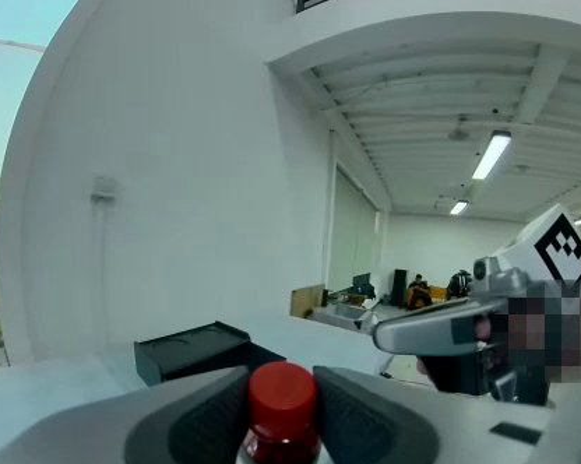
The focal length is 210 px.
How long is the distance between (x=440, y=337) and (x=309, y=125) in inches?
79.29

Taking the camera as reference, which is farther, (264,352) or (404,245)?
(404,245)

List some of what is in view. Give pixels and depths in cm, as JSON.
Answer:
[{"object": "box", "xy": [192, 354], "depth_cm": 36.1}, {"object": "small bottle", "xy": [282, 457], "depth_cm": 7.2}]

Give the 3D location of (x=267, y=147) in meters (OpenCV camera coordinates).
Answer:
(-0.147, -0.557, 1.361)

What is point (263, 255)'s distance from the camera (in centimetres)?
133.3

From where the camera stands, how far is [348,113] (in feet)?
7.214

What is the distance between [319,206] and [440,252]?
4.113 metres

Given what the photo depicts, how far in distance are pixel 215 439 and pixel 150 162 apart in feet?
3.077

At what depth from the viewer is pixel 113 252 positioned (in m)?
0.623

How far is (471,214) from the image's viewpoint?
163.78 inches

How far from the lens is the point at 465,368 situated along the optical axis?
13.4 centimetres

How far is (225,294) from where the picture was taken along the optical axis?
3.502 feet

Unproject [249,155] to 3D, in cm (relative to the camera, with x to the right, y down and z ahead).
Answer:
(-23.8, -45.3, 122.0)

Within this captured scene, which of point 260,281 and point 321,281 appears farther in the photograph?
point 321,281

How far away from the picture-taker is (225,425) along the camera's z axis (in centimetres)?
6.9

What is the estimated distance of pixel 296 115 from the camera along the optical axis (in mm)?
1659

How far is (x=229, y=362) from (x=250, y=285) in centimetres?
83.6

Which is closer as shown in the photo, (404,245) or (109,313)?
(109,313)
